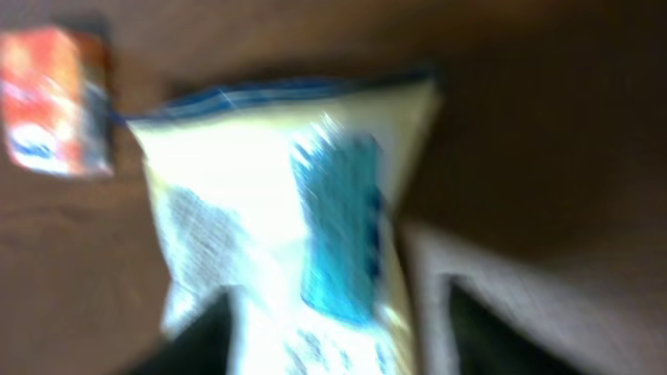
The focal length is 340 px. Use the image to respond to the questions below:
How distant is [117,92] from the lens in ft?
0.644

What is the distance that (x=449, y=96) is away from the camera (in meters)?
0.122

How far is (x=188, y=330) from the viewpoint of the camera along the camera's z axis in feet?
0.227

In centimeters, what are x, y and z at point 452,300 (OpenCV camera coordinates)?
(2.9, 2.7, 7.9)

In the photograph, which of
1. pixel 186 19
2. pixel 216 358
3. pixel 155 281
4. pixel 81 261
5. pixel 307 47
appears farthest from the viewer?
pixel 81 261

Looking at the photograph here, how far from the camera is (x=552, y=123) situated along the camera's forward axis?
0.357 feet

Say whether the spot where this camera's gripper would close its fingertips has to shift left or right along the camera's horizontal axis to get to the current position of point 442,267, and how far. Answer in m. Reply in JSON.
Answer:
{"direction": "right", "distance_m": 0.042}

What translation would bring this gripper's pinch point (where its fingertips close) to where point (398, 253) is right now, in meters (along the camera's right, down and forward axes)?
(0.027, -0.008, 0.039)

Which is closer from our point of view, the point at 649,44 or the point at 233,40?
the point at 649,44

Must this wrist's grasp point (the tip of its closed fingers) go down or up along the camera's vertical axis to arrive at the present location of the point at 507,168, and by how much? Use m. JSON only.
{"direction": "up", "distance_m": 0.041}

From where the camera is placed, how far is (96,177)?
0.684ft

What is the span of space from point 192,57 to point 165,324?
148mm

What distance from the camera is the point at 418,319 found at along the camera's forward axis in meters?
0.132

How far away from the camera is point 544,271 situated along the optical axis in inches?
4.44

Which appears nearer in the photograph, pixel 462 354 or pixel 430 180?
pixel 462 354

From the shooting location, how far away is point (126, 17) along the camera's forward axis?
7.48 inches

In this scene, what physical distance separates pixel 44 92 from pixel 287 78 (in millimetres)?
137

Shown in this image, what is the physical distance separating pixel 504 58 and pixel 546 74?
0.045 ft

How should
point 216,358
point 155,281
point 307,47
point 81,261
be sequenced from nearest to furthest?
point 216,358 → point 307,47 → point 155,281 → point 81,261

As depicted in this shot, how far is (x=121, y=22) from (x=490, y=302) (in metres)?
0.234

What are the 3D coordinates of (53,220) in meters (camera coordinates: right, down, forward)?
(-0.191, 0.024, 0.231)

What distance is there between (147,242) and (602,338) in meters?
0.211

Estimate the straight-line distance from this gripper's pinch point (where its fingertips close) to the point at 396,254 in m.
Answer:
0.046

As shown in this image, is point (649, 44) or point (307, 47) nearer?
point (649, 44)

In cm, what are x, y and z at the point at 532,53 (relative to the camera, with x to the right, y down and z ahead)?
(6.6, -4.3, 11.0)

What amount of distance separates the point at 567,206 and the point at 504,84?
45mm

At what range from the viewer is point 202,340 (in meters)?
0.066
